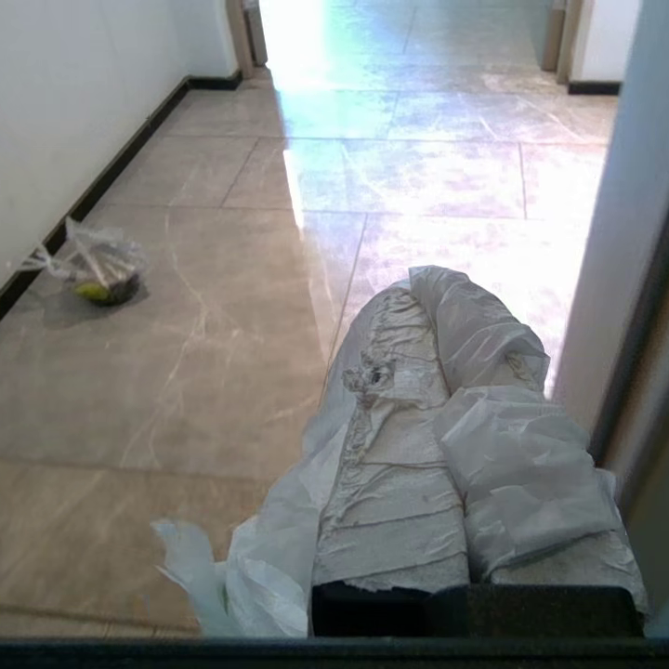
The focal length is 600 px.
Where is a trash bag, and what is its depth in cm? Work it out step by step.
Pixel: (100, 270)
Endpoints: (73, 291), (102, 229)
Span in the image = sqrt((102 - 73)^2 + (291 - 229)^2) = 68 px
True span: about 15.6 cm
Depth = focal length * true span / span in the image = 600 * 15.6 / 68 = 137.6 cm
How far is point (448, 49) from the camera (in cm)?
242.8
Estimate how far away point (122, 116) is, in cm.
180.7
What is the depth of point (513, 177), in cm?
170.4
